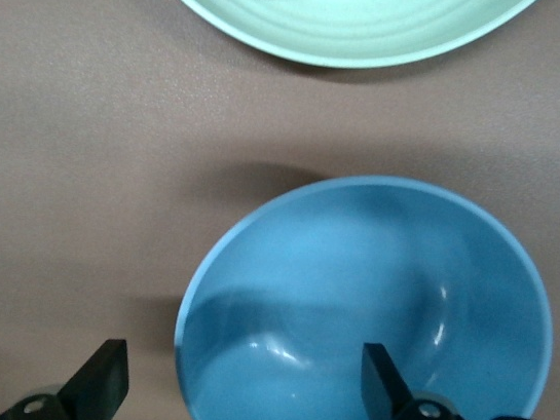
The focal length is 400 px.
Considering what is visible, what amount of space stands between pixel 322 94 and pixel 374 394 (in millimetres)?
123

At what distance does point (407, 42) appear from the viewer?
6.23 inches

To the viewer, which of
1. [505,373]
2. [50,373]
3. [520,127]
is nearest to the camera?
[505,373]

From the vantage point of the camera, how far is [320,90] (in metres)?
0.18

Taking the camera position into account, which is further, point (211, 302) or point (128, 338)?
point (128, 338)

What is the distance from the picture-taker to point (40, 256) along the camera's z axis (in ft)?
0.63

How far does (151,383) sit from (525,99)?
22.8 cm

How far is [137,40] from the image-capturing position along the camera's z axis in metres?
0.17

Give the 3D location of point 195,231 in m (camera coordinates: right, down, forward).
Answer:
(-0.041, 0.010, 0.190)

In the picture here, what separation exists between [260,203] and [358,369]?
0.10m

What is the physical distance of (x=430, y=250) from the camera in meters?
0.18

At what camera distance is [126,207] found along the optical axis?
0.19m

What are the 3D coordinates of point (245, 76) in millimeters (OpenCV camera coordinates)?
(-16, -59, 177)

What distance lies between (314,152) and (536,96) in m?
0.10

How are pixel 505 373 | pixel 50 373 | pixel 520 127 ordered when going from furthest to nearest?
pixel 50 373 > pixel 520 127 > pixel 505 373

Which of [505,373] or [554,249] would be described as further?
[554,249]

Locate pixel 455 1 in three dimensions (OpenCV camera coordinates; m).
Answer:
(0.071, -0.084, 0.161)

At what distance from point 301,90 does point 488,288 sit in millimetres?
115

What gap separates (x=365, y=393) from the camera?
0.15 meters

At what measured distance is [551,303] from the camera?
0.20 metres

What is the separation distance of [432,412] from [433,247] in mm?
89

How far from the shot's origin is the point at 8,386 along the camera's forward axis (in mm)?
206
